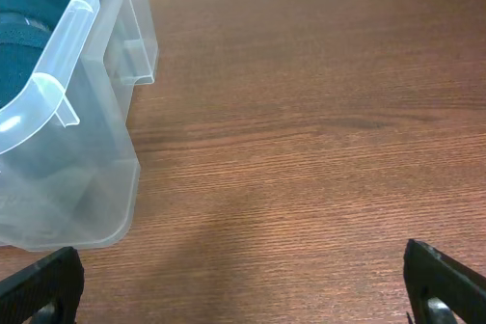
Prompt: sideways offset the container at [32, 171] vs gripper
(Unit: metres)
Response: Left: 0.092 m

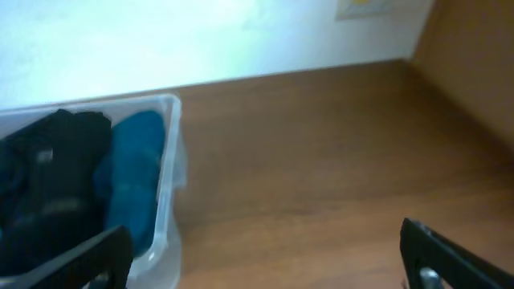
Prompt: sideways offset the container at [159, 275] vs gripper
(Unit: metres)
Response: Left: 0.127 m

